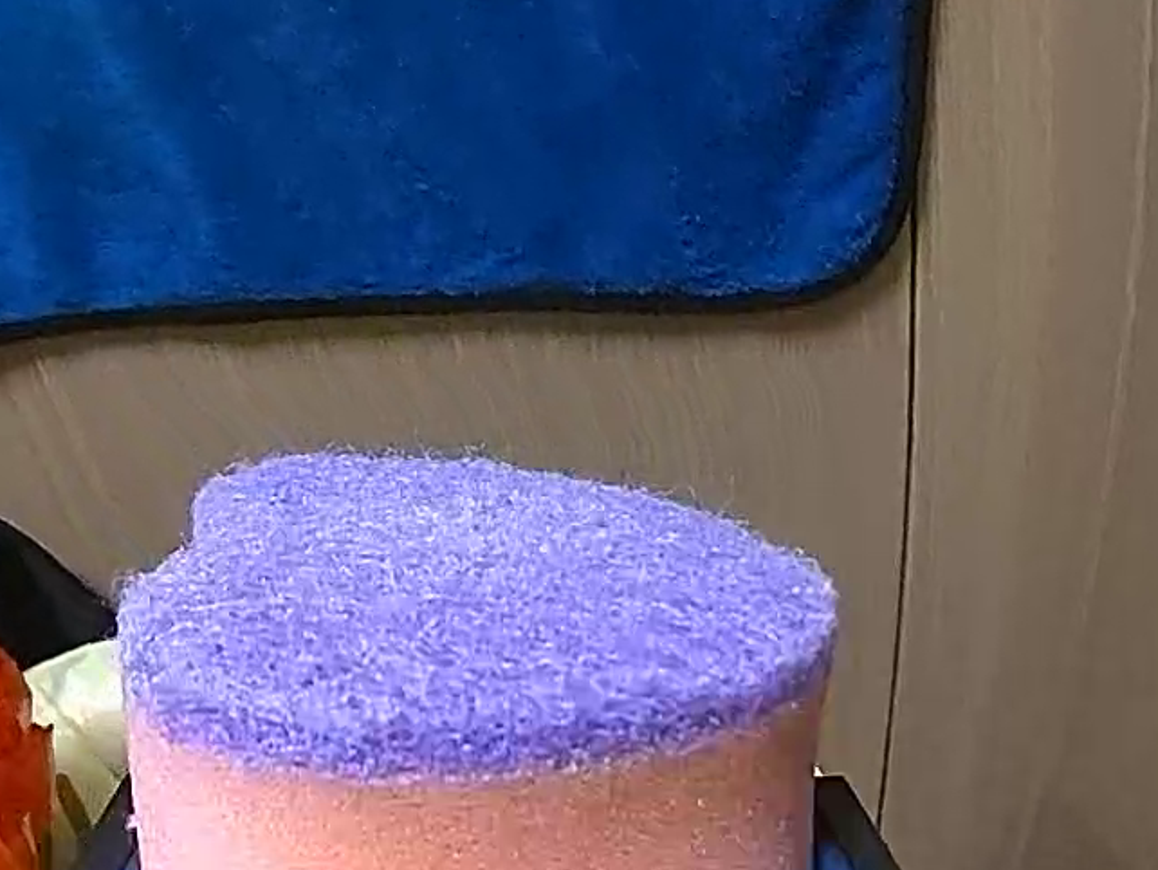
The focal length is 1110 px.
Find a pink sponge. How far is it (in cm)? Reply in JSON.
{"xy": [473, 737], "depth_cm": 7.5}
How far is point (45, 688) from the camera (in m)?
0.278
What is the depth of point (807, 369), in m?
0.354
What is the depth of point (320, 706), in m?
0.078
